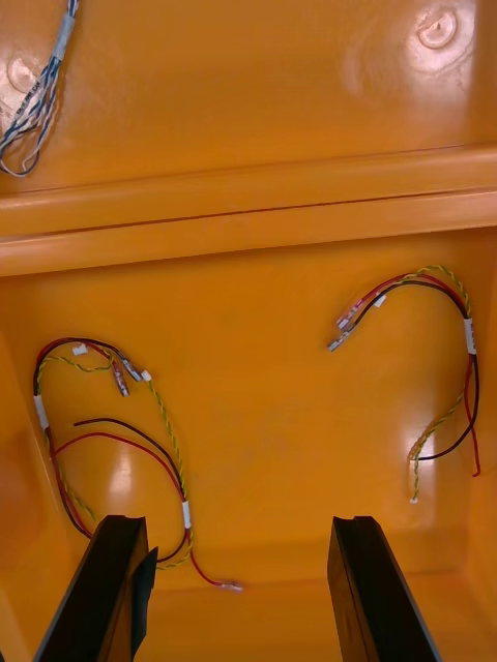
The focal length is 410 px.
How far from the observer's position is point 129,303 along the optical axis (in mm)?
244

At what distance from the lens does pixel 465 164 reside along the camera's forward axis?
0.162m

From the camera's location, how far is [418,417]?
272mm

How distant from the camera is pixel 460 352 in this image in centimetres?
25.7

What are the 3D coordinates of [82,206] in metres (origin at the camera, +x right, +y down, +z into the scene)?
(-0.064, -0.051, 0.167)

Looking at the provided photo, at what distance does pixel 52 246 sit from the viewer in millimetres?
170

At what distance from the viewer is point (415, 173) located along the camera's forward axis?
0.163 metres

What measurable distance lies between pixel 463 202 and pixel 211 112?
131mm

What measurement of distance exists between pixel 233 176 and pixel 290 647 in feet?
1.019

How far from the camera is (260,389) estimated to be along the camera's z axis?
264 mm

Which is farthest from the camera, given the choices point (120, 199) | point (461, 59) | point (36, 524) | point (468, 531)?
point (468, 531)

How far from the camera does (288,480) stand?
0.944 ft

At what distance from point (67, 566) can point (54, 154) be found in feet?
0.941

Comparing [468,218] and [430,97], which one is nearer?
[468,218]

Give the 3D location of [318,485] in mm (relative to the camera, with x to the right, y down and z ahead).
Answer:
(56, 110, 289)

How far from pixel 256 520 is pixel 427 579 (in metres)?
0.145

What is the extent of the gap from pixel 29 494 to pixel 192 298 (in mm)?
172

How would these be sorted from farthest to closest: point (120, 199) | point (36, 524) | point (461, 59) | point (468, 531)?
point (468, 531), point (36, 524), point (461, 59), point (120, 199)

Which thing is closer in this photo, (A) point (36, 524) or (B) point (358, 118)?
(B) point (358, 118)

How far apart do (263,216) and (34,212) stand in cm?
9.4

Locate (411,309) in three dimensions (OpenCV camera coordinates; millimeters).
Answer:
(104, -13, 247)

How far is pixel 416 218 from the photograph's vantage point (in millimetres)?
168

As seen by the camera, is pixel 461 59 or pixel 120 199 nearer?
pixel 120 199
